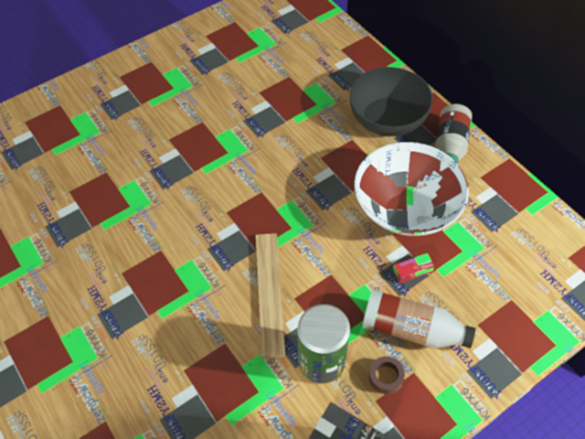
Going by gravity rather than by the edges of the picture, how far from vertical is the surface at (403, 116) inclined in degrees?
Roughly 90°.

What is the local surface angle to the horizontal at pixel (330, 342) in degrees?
Roughly 1°.

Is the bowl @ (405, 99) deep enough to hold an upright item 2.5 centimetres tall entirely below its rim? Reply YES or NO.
YES.

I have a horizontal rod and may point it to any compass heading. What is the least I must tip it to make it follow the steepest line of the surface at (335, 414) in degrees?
Roughly 0°.

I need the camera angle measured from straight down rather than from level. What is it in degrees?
Roughly 33°.

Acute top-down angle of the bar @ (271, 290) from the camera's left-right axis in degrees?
Roughly 86°.

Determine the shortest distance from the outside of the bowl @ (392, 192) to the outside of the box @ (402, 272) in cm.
Roughly 3.1 centimetres.

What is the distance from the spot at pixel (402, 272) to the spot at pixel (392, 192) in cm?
Roughly 15.4 centimetres.

